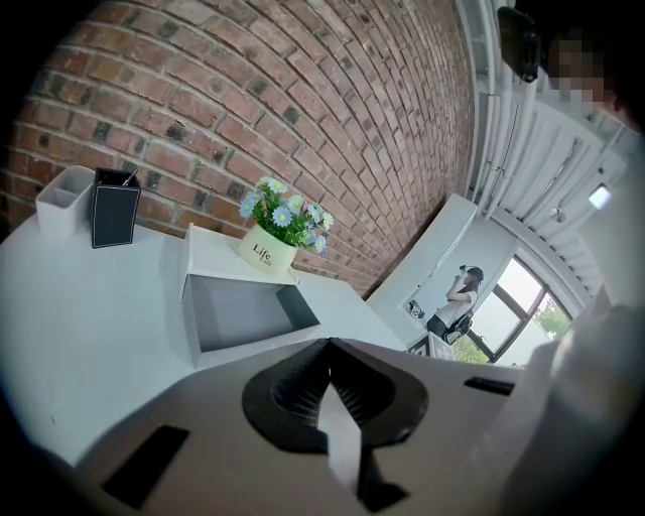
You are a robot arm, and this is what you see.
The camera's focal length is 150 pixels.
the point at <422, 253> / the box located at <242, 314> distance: 1.37 m.
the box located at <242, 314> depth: 0.26 m.
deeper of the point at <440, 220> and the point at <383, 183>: The point at <440, 220>.
